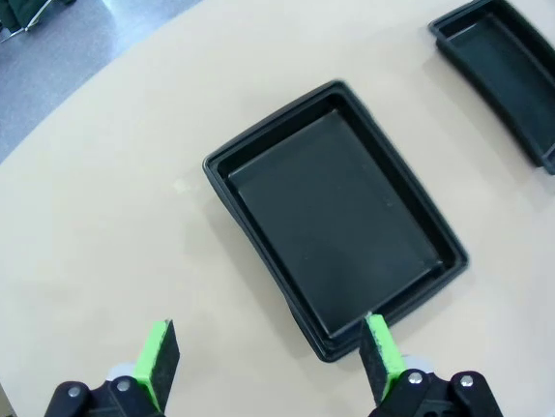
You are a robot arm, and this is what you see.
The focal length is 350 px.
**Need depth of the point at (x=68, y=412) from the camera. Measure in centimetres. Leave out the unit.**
7

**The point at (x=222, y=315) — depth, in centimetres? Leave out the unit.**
28

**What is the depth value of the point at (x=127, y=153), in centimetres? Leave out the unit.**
32

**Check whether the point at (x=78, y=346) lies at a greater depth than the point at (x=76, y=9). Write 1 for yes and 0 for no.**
0

